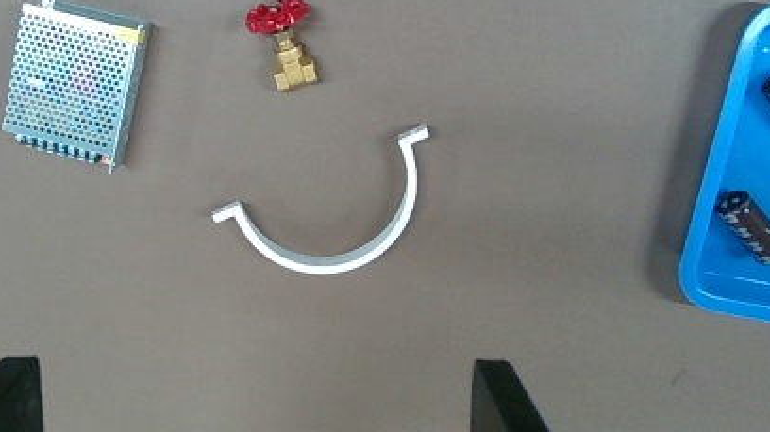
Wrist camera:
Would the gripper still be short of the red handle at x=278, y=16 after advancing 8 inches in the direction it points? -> yes
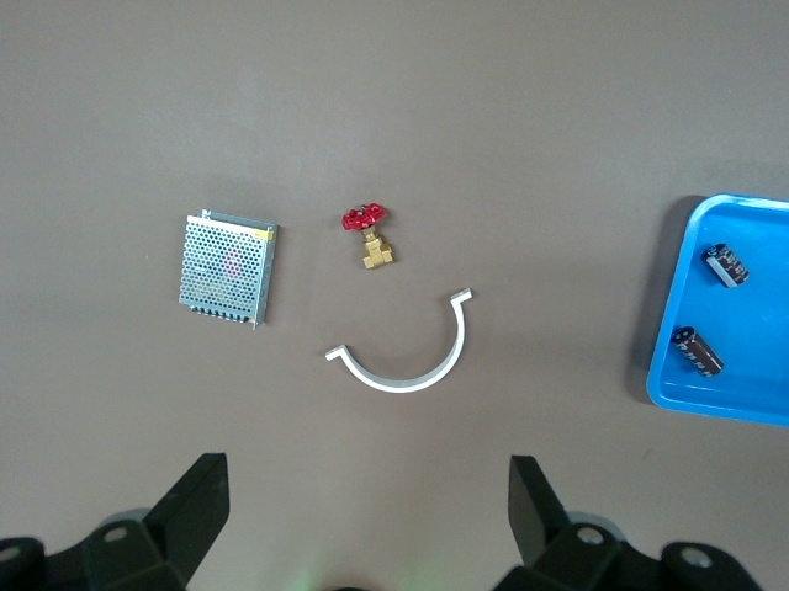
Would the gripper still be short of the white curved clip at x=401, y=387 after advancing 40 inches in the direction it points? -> no
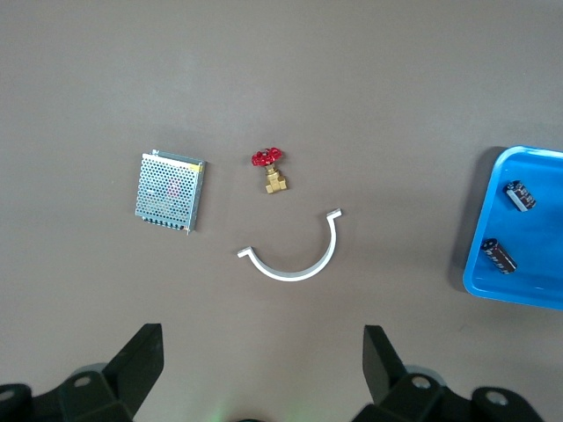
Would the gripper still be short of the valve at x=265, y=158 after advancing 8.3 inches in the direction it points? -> yes
